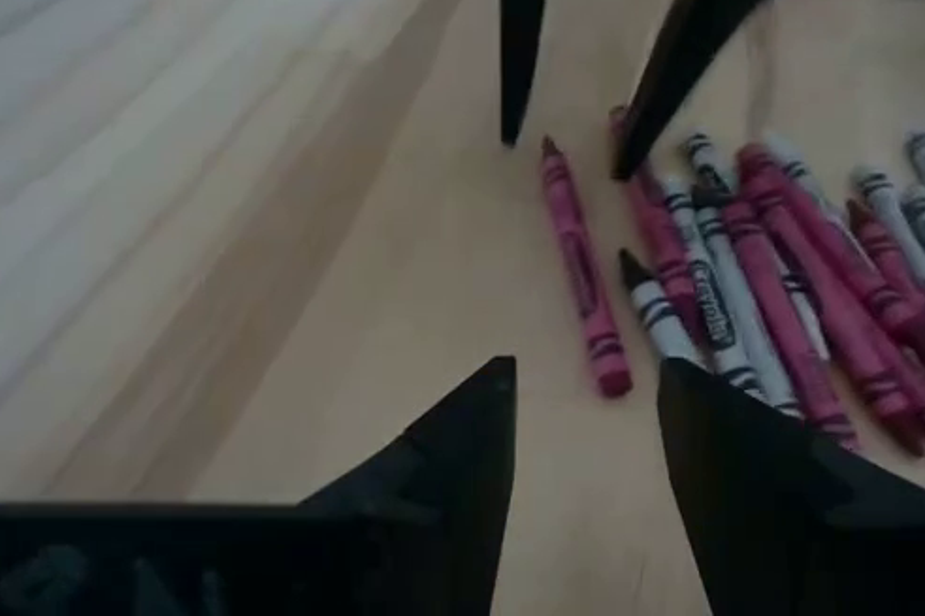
the silvery-grey crayon near x=924, y=147 left or right of hand: right
the grey crayon near x=869, y=179 side-to-side offset from the fingertips (centimeters): 10 to the right
fingertips to the silvery-grey crayon near x=924, y=147 along approach axis (centimeters): 13
remaining stroke from the jaw tips to the grey crayon near x=869, y=179 (centimeters): 11
Vertical direction from the tool axis to the silvery-grey crayon near x=924, y=147 in wrist view: up
